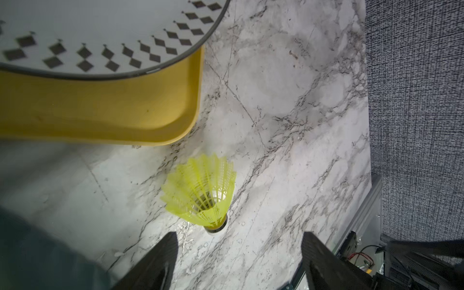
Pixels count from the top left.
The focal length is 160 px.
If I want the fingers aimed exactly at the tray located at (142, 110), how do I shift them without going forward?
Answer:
Left 7.4 cm and up 5.5 cm.
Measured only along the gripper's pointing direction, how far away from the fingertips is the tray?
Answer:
~6.5 cm.
